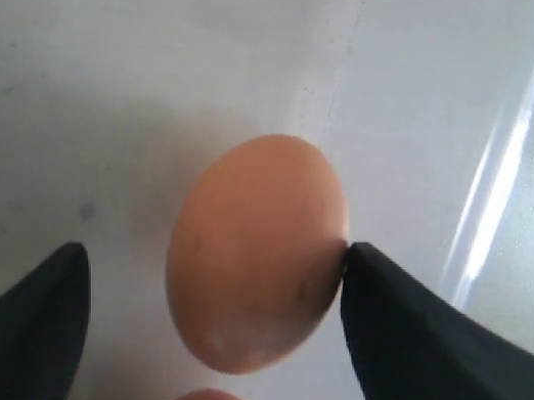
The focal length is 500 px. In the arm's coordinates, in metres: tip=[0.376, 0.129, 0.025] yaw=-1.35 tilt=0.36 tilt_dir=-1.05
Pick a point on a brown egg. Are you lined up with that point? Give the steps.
Brown egg: at (258, 245)
Spot straight below the gripper: (222, 277)
Error right in the picture ≈ 0.003 m
Error up in the picture ≈ 0.014 m
Picture right, in the arm's axes = (cos(yaw), sin(yaw)) = (cos(-1.35), sin(-1.35)) = (0.219, -0.976)
Picture up, in the arm's axes = (-sin(yaw), cos(yaw)) = (0.976, 0.219)
Move = error right × picture right + error up × picture up = 0.003 × (0.219, -0.976) + 0.014 × (0.976, 0.219) = (0.014, 0.000) m
New position = tip + move = (0.376, 0.129) + (0.014, 0.000) = (0.390, 0.129) m
Length of the move = √(0.014² + 0.000²) = 0.014 m
Lined up (within 0.02 m)? 0.014 < 0.02, so yes
